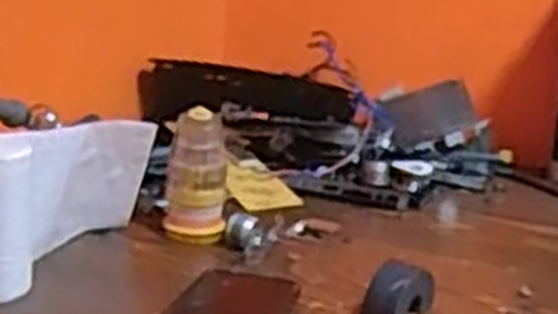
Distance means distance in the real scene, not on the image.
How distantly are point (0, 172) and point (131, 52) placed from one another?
38.6cm

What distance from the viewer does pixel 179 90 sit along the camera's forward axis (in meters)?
1.106

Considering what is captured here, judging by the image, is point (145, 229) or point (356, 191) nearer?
point (145, 229)

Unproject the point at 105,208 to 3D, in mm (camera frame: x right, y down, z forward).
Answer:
(-139, 41, 863)

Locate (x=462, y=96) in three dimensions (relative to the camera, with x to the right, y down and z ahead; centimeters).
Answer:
(19.6, -6.4, 115.0)

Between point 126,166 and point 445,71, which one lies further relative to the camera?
point 445,71

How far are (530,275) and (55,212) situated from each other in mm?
370

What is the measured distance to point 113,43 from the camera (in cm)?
104.4

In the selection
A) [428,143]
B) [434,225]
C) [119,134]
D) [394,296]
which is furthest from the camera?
[428,143]

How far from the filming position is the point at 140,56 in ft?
3.571

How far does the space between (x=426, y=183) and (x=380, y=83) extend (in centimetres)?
17.0

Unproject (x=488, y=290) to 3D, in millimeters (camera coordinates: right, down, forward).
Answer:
(157, 100, 812)

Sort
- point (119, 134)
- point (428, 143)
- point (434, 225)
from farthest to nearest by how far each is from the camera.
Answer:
point (428, 143) → point (434, 225) → point (119, 134)

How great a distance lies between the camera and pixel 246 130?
1.076m

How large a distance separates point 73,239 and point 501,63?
0.538 m

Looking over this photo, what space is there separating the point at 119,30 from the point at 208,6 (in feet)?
0.543

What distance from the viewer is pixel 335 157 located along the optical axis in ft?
3.597

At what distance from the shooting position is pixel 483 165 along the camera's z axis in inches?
44.24

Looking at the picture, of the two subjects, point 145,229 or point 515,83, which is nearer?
point 145,229

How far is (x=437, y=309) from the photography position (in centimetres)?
77.5

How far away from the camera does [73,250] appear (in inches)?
32.79

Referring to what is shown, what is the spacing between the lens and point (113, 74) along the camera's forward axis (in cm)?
105.5

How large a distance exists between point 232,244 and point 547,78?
0.464 meters
